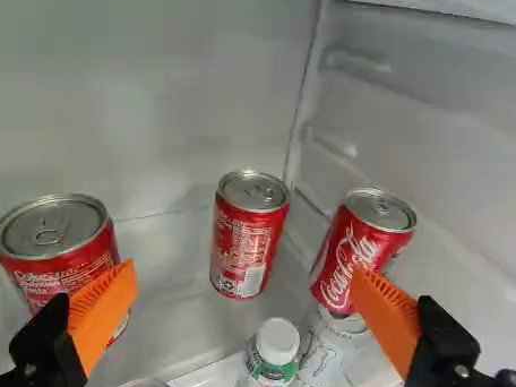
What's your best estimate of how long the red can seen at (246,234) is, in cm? about 10.4 cm
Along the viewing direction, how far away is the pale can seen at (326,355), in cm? about 27.2 cm
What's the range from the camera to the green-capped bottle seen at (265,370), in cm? about 25.3 cm
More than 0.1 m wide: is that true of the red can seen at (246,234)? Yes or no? no
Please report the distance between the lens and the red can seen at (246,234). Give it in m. about 0.185 m
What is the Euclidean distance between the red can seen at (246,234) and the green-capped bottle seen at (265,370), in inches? about 5.9 in
